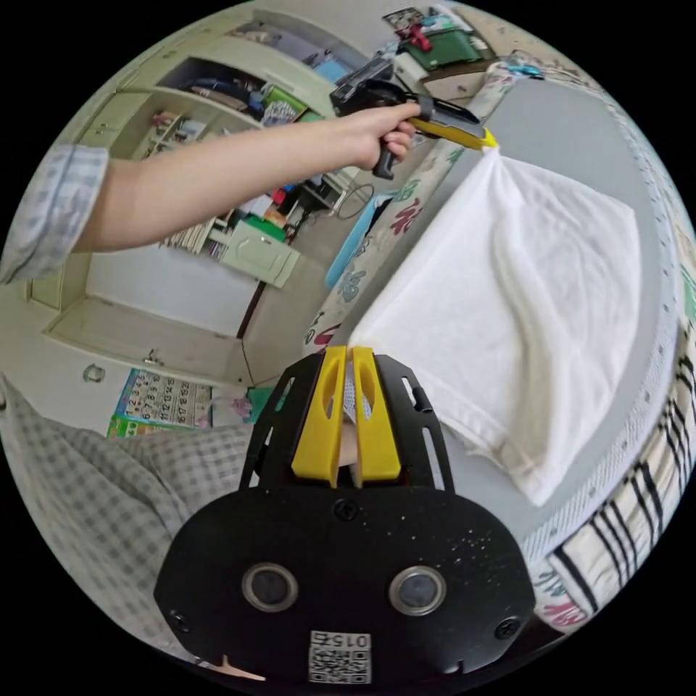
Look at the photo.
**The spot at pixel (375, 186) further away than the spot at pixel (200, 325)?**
No

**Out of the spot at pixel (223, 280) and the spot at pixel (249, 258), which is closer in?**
The spot at pixel (249, 258)

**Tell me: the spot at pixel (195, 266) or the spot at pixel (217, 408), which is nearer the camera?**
The spot at pixel (217, 408)

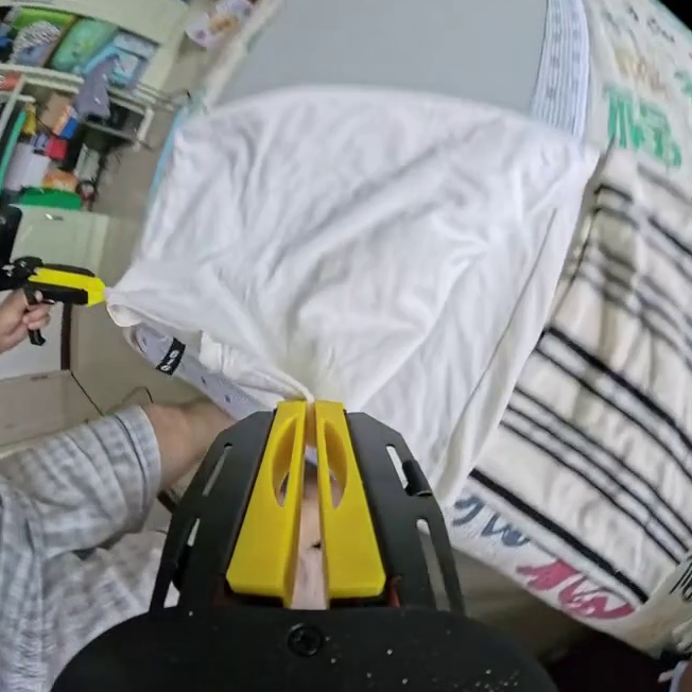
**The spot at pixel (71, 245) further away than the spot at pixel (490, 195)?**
Yes

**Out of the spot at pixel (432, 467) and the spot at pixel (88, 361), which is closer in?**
The spot at pixel (432, 467)

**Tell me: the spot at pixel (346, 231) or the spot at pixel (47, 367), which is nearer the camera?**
The spot at pixel (346, 231)

